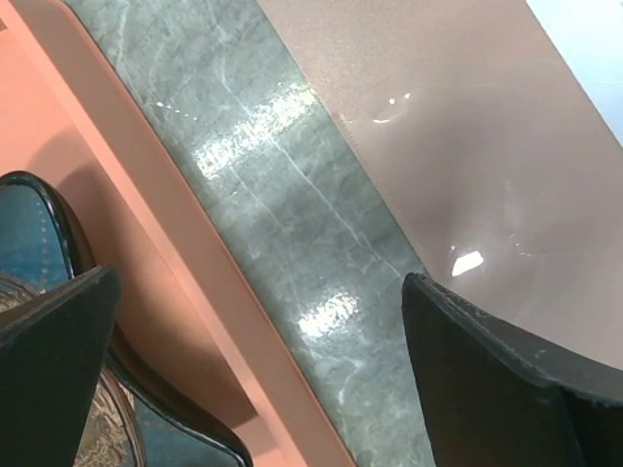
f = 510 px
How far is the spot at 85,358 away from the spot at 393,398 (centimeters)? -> 15.5
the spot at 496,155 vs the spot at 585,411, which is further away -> spot at 496,155
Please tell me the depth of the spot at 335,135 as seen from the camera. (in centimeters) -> 21.8
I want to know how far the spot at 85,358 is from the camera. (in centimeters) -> 12.4
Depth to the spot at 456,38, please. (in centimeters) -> 20.4
